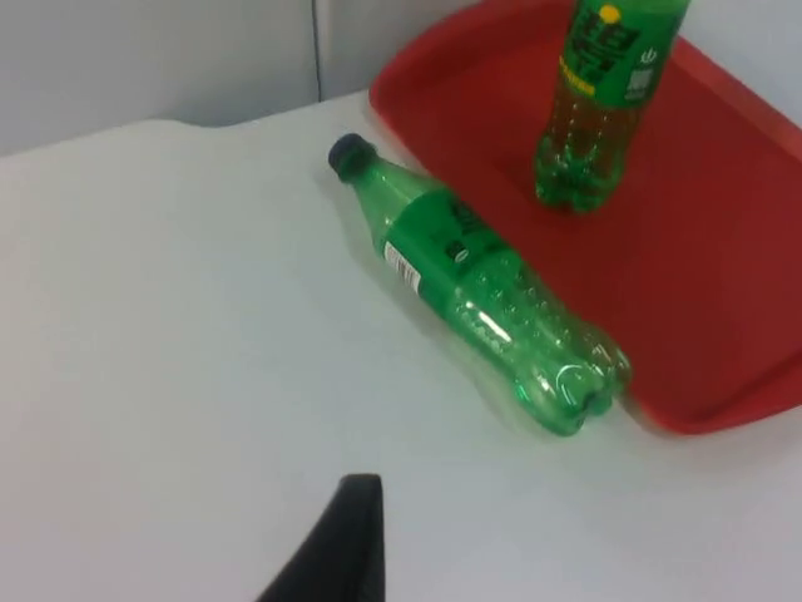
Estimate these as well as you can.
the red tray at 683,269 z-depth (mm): 504
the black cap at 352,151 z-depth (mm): 502
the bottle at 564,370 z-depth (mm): 407
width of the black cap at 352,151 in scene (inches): 1
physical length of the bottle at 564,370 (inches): 9
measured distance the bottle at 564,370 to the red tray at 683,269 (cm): 15
